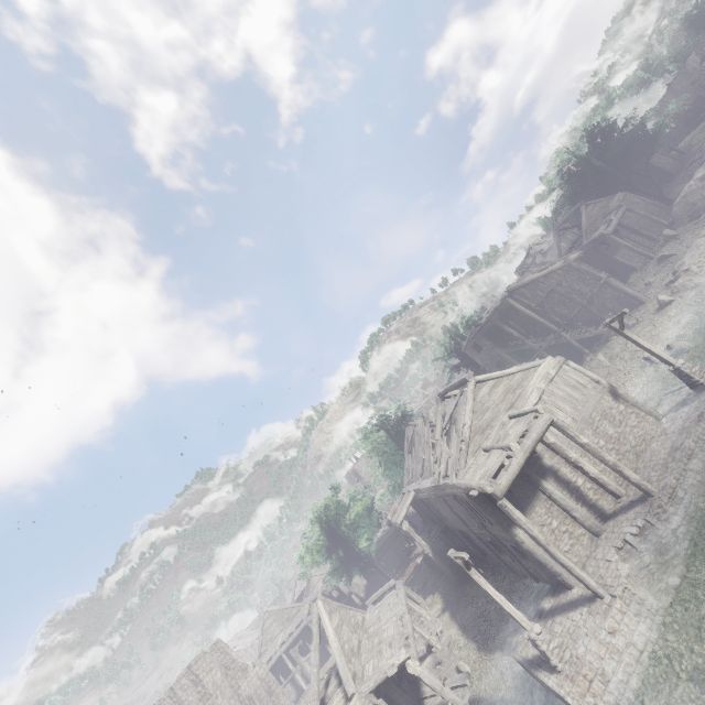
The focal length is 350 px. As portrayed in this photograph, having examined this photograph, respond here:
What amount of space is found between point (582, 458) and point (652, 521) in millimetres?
3792

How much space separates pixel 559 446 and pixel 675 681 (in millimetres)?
8452

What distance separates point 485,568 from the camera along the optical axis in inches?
893

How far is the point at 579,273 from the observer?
30.7 m

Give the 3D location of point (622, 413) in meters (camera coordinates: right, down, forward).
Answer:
(13.95, 3.15, 18.19)

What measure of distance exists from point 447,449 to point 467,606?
10.9 m

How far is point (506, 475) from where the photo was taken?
14.6 m

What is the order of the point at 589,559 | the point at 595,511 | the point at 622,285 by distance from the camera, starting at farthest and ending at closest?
the point at 622,285
the point at 595,511
the point at 589,559

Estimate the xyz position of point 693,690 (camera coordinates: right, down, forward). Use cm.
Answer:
(950, 941, 982)

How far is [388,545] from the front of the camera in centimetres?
4059

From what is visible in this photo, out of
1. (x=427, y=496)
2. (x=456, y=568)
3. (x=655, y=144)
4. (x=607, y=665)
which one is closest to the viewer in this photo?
(x=607, y=665)

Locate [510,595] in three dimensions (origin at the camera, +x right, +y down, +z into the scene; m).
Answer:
(8.72, 13.39, 19.44)

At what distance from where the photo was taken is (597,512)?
1606 cm

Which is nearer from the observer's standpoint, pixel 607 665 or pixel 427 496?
pixel 607 665

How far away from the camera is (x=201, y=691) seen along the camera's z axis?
87.9 ft

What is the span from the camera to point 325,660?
3822 cm

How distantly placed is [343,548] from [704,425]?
97.7ft

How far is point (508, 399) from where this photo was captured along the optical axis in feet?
60.8

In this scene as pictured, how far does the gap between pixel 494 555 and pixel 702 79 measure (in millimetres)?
65071

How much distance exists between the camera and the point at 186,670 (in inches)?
1076

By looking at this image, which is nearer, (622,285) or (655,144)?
(622,285)

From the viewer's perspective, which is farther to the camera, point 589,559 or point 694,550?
point 589,559

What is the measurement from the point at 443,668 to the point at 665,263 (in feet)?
113
